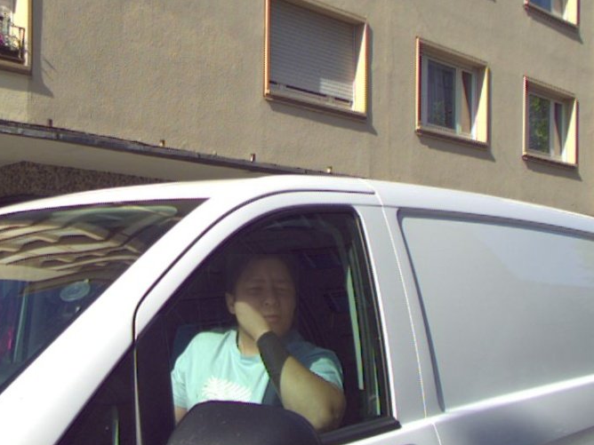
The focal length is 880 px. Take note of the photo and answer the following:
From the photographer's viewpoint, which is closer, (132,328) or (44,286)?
(44,286)

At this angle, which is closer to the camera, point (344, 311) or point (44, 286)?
point (44, 286)

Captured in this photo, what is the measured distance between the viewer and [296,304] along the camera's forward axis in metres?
2.53

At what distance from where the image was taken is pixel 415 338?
253cm

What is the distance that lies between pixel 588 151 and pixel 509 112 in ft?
11.2

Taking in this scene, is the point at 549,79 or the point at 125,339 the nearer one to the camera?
the point at 125,339

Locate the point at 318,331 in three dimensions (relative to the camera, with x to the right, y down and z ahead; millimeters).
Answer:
(54, 310, 2634)

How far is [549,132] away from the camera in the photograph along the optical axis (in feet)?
64.5

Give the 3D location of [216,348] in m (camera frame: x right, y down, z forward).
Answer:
(-0.24, 0.36, 2.57)

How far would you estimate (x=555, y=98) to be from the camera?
19.3 metres

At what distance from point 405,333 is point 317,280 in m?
0.31

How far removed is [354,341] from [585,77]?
1848cm

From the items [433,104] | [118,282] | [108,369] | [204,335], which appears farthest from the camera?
[433,104]

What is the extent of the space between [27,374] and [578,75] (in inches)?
704

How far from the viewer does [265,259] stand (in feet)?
8.28

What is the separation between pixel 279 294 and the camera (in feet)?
8.13

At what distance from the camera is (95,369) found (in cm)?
314

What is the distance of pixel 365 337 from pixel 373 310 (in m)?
0.09

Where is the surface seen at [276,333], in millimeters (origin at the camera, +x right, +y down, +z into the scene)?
(-58, 287, 2374)

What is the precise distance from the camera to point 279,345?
2504mm

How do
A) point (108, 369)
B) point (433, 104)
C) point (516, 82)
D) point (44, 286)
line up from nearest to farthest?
point (44, 286) → point (108, 369) → point (433, 104) → point (516, 82)

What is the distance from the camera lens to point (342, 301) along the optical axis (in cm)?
260

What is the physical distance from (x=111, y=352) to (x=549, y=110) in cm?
1783
